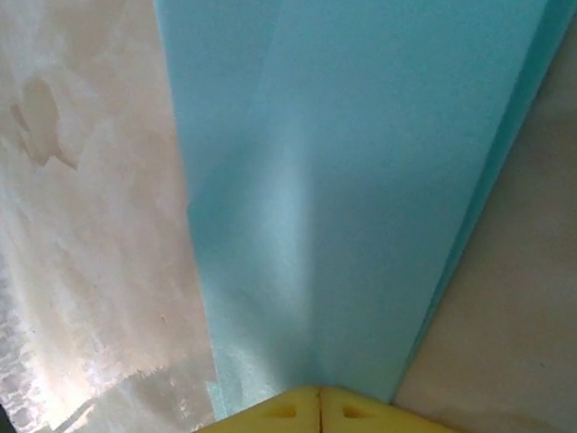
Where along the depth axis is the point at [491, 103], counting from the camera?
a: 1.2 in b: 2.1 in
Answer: b
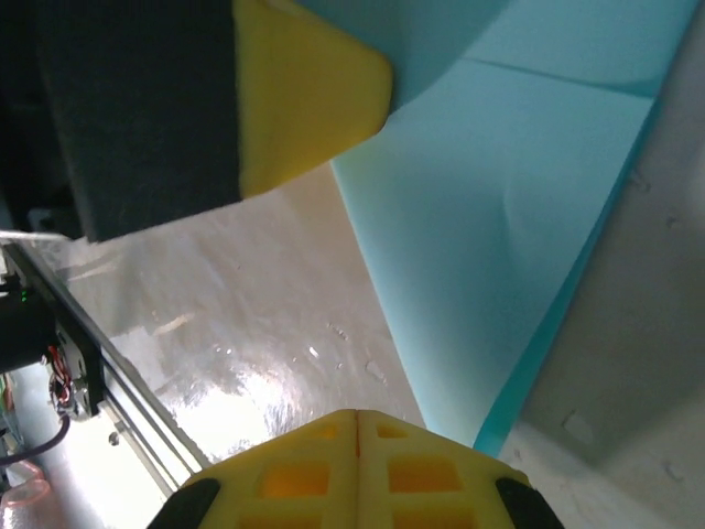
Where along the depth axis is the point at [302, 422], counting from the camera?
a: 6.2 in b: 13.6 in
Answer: a
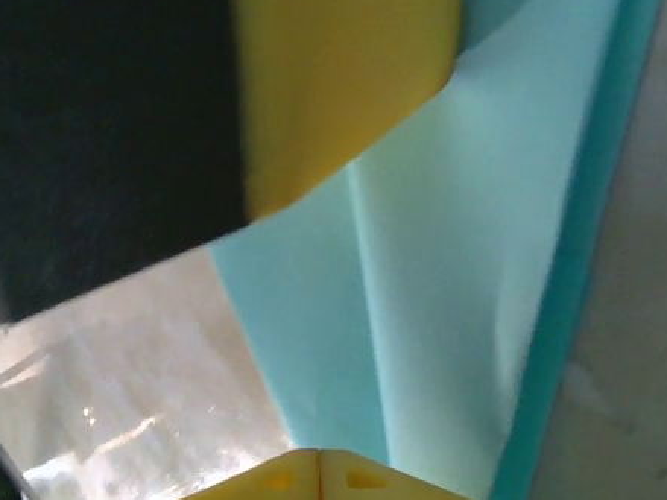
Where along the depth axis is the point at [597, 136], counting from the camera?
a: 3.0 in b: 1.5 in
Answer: a
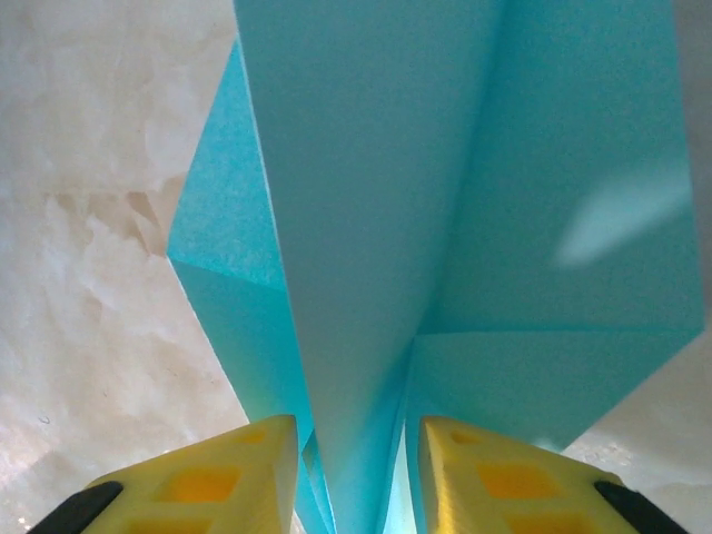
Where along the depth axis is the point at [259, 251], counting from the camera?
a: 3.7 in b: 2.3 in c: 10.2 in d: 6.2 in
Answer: a
